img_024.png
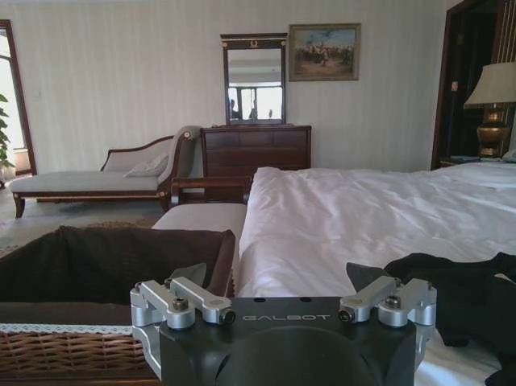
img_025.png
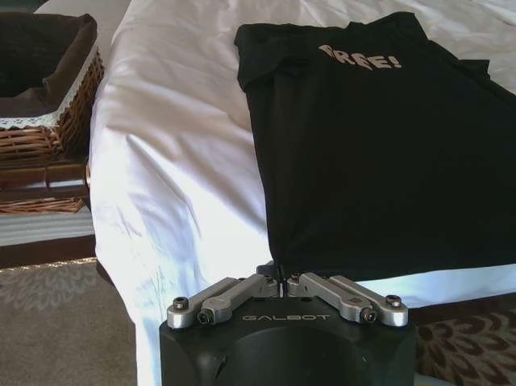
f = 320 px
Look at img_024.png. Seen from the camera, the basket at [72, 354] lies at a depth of 0.45 m.
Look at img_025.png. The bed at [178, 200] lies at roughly 0.31 m from the camera.
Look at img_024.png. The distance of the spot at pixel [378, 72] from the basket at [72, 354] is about 3.93 m.
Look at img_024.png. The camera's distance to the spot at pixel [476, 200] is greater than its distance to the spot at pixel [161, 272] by 0.41 m.
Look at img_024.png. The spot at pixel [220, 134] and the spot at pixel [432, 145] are 2.52 m apart.
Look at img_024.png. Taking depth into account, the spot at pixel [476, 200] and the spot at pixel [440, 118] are 2.93 m apart.
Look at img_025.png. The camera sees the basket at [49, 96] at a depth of 0.39 m.
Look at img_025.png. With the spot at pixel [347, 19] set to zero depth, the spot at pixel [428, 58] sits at -0.22 m.
